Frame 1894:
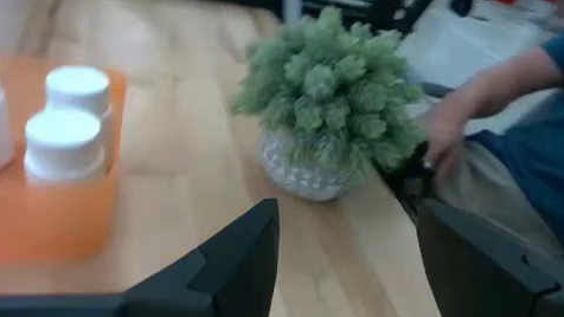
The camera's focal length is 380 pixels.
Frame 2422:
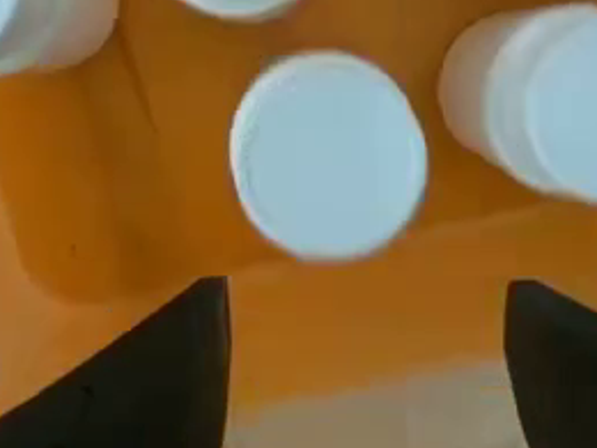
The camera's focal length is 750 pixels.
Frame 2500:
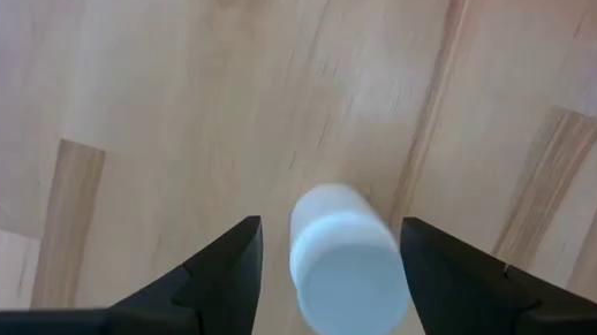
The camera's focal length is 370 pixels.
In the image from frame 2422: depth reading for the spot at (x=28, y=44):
5.7 inches
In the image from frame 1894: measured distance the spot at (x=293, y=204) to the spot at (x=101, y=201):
5.6 inches
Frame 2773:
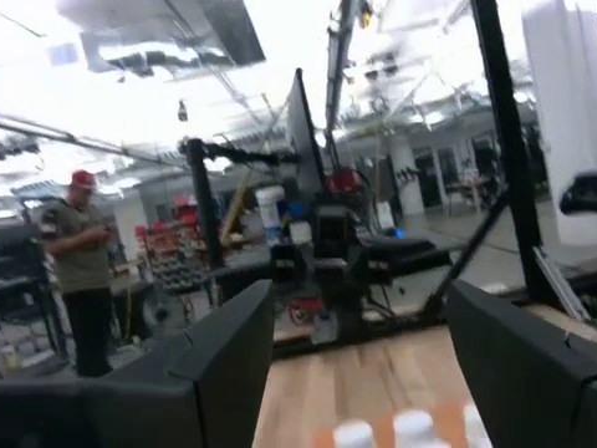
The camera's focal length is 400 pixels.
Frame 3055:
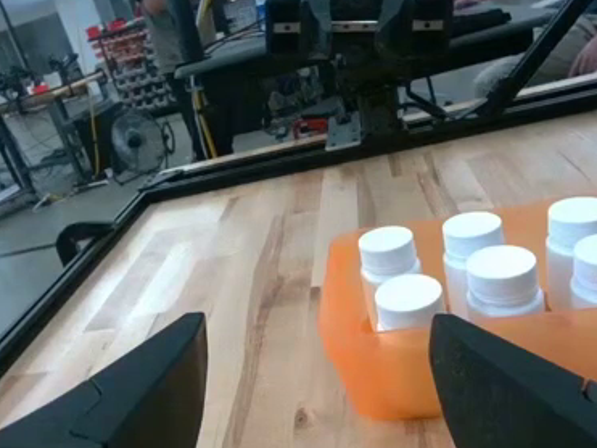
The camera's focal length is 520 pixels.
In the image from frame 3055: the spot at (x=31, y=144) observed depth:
144.3 inches
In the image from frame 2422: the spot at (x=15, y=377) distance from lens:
8.8 inches
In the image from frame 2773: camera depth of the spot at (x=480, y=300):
3.5 inches
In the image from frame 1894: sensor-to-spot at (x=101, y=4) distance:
20.2 inches
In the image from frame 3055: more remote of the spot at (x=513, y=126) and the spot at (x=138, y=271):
the spot at (x=513, y=126)
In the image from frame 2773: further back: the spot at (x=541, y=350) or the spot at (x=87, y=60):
the spot at (x=87, y=60)
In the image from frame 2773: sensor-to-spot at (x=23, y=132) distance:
173.3 inches
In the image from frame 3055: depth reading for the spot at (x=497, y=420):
3.2 inches
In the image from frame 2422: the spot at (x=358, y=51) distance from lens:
8.0 inches
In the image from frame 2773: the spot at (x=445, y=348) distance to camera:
25.4 inches
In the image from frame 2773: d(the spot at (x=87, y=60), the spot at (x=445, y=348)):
168.5 inches
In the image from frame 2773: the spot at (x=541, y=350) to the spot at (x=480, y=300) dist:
1.0 inches
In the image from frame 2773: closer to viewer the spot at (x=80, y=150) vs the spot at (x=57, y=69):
the spot at (x=57, y=69)
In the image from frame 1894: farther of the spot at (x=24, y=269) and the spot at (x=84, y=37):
the spot at (x=84, y=37)
